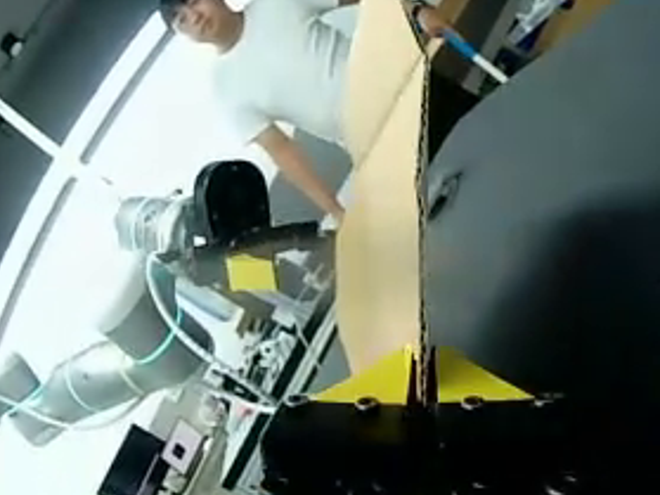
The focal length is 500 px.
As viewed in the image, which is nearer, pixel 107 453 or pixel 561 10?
pixel 561 10

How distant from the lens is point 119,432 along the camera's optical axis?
3.116 m

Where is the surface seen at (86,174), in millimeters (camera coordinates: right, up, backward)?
(-775, 199, -1427)

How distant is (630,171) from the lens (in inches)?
10.04

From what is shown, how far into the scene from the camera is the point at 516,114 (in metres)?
0.531

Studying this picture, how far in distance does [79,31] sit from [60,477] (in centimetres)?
318.9

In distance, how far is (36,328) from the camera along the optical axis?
10.228 ft

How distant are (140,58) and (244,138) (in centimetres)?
218.2

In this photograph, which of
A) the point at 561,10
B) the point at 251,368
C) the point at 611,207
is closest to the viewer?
the point at 611,207

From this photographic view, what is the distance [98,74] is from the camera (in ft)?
10.293

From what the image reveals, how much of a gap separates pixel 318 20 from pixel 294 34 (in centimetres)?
9.2

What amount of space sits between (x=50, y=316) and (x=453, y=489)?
12.148 ft

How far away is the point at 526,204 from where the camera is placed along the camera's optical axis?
385 millimetres

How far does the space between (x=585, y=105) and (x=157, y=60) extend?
354.1cm

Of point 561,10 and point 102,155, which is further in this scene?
point 102,155

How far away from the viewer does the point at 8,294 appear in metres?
3.015

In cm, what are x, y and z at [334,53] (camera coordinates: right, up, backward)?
(0.2, 56.4, -138.8)

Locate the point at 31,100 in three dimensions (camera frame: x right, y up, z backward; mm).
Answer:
(-2227, 942, -3059)

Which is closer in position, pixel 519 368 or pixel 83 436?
pixel 519 368

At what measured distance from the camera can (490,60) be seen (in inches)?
85.69

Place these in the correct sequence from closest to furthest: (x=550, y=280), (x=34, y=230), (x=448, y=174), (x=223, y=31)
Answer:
(x=550, y=280), (x=448, y=174), (x=223, y=31), (x=34, y=230)

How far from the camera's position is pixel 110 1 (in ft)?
10.268

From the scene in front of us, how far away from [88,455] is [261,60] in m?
3.067
